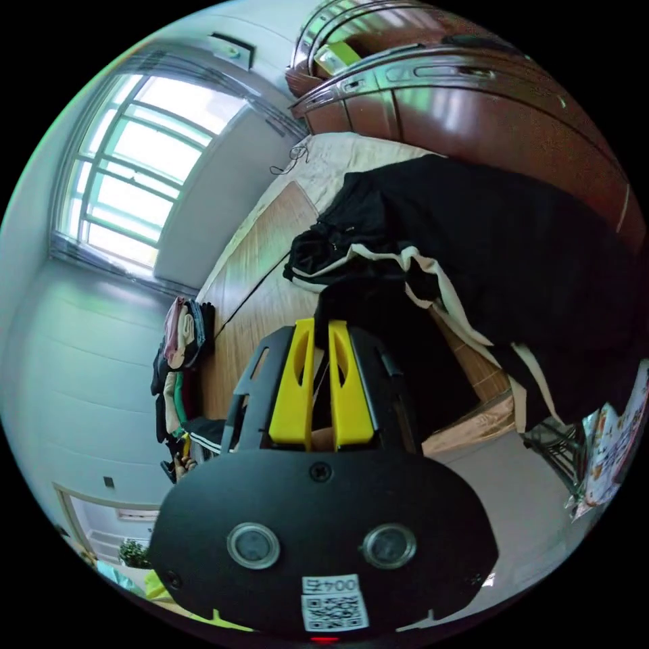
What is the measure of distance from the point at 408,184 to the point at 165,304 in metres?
3.52

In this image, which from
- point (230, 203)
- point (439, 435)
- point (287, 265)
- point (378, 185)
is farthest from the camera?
point (230, 203)

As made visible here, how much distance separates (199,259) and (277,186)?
1.61 meters

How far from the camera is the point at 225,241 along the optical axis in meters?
2.02

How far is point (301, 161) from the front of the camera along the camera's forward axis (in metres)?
1.19

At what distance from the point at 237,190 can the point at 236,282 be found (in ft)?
4.15

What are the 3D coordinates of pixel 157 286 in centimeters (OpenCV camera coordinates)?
(-277.8, -71.6, 233.9)

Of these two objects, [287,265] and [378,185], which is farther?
[287,265]

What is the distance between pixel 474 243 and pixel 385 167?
19.02 inches

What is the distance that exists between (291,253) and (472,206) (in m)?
0.67

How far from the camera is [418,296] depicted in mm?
391

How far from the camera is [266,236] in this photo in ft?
3.67

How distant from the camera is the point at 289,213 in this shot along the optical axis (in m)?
1.02

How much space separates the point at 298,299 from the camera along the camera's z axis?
74.0 centimetres

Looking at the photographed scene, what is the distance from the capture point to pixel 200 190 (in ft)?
4.92

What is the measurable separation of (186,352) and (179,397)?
1.181ft

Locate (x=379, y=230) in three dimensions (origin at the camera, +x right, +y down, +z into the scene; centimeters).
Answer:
(15.6, -29.3, 49.6)

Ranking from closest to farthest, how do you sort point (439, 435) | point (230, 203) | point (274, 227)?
1. point (439, 435)
2. point (274, 227)
3. point (230, 203)

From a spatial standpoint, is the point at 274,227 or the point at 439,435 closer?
the point at 439,435

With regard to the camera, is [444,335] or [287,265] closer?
[444,335]

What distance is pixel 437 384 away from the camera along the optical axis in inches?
13.78

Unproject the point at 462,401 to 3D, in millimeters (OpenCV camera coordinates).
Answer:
(278, 146, 311)

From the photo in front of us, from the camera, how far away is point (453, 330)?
1.170 feet
